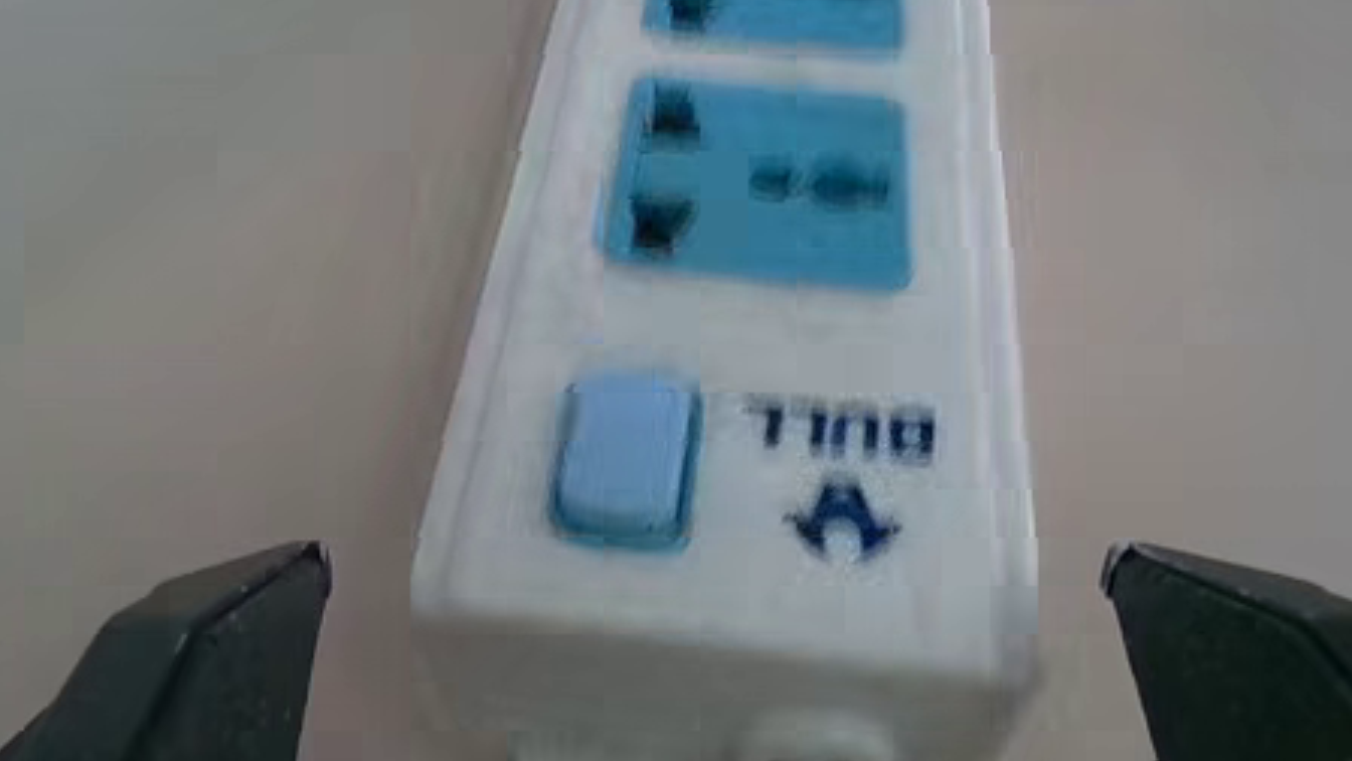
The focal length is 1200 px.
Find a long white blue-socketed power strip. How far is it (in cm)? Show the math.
Location: (774, 252)
Opposite edges: (481, 305), (1012, 305)
Apparent size = 1012 - 481 = 531 px
Real size: about 5.3 cm
Distance = focal length * real size / apparent size = 1200 * 5.3 / 531 = 12.0 cm
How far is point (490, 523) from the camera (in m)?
0.104
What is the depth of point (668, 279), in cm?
11.5
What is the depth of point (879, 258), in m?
0.118
